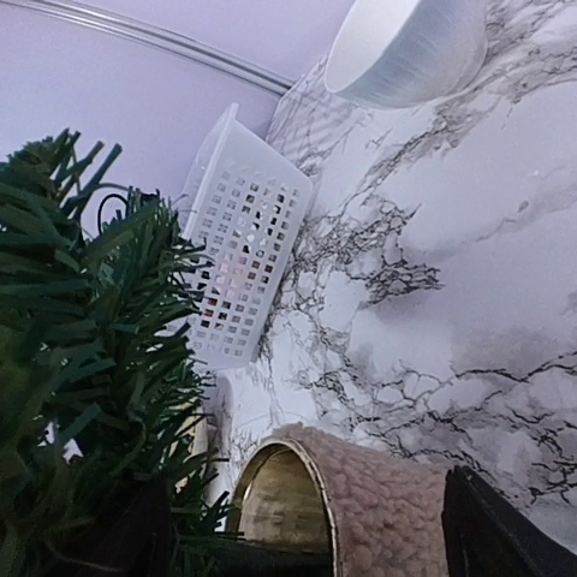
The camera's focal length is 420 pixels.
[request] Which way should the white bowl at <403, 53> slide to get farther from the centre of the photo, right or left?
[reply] right
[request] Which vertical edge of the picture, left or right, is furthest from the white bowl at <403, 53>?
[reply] left
